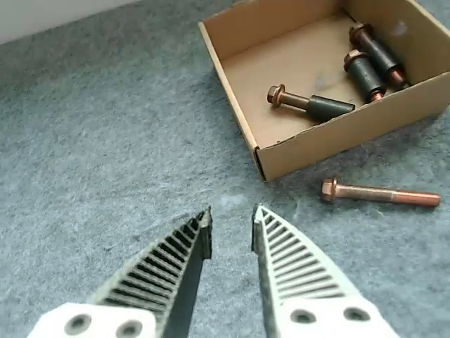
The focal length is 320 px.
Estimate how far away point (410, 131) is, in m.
0.241
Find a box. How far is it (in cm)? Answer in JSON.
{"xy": [351, 134], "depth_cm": 22.9}
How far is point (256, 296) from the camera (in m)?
0.214
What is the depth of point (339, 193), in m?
0.224
